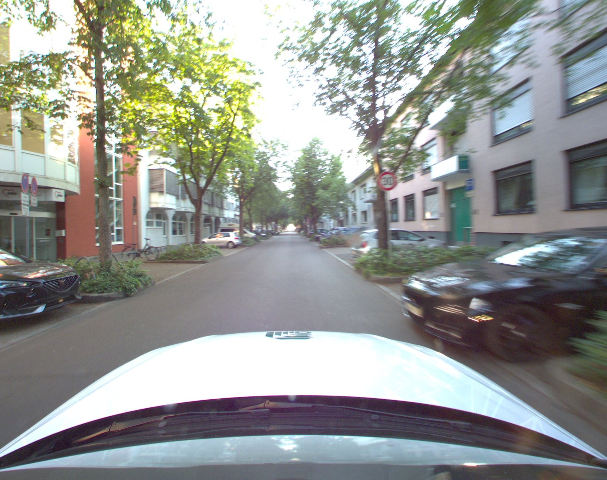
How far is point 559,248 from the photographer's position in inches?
196

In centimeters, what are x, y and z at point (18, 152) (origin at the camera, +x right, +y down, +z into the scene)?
(-1050, -319, 945)

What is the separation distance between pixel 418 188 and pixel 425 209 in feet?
5.28

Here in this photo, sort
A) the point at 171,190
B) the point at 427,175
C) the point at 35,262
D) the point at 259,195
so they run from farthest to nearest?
1. the point at 259,195
2. the point at 171,190
3. the point at 427,175
4. the point at 35,262

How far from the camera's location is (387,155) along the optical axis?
1023 centimetres

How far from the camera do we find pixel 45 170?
10.3 meters

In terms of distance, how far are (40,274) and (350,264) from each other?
9879mm

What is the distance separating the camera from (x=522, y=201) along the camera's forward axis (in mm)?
14031

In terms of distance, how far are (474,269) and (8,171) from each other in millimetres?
14209

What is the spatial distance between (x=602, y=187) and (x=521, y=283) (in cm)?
902

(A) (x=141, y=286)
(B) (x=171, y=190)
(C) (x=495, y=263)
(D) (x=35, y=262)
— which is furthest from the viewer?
(B) (x=171, y=190)

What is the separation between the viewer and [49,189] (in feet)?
34.9

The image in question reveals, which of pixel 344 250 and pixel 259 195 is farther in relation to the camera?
pixel 259 195

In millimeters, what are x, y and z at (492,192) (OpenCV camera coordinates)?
(8301, -2105, 12897)

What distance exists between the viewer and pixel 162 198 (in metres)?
20.9

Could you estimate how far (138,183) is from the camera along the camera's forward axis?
63.2 ft

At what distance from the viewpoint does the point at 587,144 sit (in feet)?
29.5

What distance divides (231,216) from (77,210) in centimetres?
3656

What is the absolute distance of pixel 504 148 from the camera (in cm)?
1204

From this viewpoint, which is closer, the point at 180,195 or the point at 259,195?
the point at 180,195

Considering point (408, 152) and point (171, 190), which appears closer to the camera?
point (408, 152)

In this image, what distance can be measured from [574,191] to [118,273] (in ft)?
47.1

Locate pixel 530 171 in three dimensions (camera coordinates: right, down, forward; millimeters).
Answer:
(8476, -2575, 11016)
